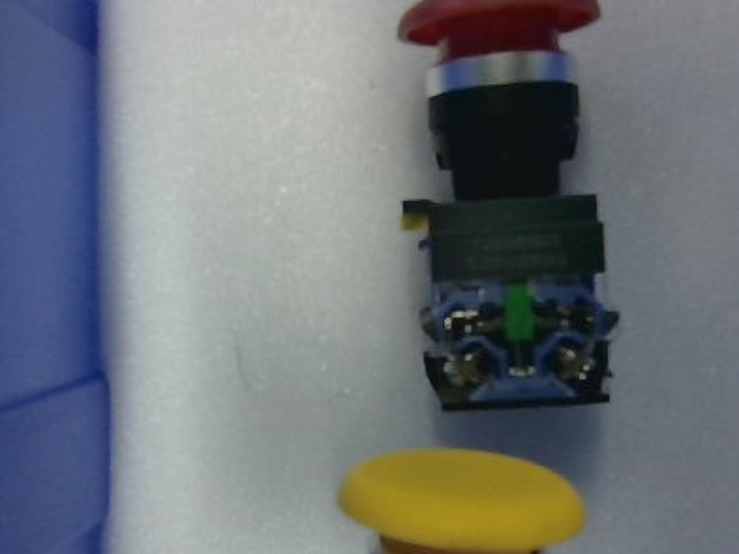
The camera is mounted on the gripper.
[INFO] Distance (the surface at (623, 404), the surface at (21, 34)): 16 centimetres
[INFO] nearer item, the surface at (711, 284) vs the surface at (21, 34): the surface at (21, 34)
[INFO] distance camera to the surface at (15, 104): 17 centimetres
